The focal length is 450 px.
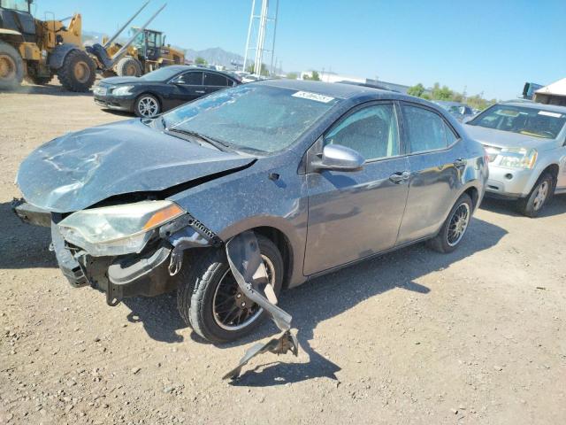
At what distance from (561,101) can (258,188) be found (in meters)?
19.5

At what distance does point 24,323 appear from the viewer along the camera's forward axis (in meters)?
2.89

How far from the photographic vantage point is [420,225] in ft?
14.3

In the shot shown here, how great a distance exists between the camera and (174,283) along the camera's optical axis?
2.69 metres

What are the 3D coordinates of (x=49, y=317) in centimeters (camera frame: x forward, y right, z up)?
(300, -157, -70)

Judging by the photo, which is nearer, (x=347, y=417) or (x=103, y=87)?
(x=347, y=417)

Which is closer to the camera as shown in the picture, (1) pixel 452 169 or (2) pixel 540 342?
(2) pixel 540 342

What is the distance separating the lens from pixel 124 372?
8.64ft

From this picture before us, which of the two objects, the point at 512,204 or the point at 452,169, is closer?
the point at 452,169

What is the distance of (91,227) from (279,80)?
2.51 metres

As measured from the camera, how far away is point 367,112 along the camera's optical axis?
3.69 meters

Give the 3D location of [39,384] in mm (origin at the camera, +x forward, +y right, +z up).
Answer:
(2439, -1331, -940)

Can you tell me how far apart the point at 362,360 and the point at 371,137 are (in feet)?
5.81

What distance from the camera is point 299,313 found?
350 centimetres

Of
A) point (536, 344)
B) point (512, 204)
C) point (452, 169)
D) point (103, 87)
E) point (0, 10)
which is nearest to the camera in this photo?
point (536, 344)

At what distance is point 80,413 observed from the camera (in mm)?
2309

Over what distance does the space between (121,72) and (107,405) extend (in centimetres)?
2044

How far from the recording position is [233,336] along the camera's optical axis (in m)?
2.98

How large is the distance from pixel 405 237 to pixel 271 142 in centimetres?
177

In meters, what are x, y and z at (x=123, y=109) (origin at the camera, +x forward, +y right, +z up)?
(11.83, -4.23, 2.73)

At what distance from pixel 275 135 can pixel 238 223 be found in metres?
0.92

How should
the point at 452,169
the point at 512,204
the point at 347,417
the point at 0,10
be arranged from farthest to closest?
the point at 0,10 → the point at 512,204 → the point at 452,169 → the point at 347,417

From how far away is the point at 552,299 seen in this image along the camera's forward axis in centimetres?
454
